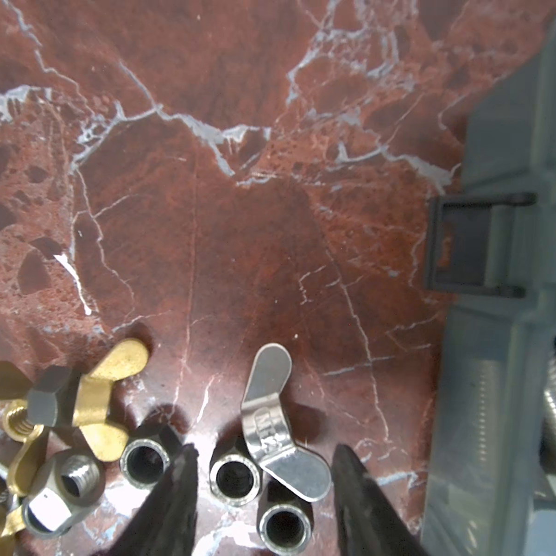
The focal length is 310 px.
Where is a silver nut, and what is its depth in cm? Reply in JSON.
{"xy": [61, 501], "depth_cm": 11.5}
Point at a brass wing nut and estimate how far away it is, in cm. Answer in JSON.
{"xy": [126, 360], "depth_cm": 12.5}
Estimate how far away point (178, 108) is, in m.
0.12
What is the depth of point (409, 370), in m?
0.13
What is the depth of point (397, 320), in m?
0.13
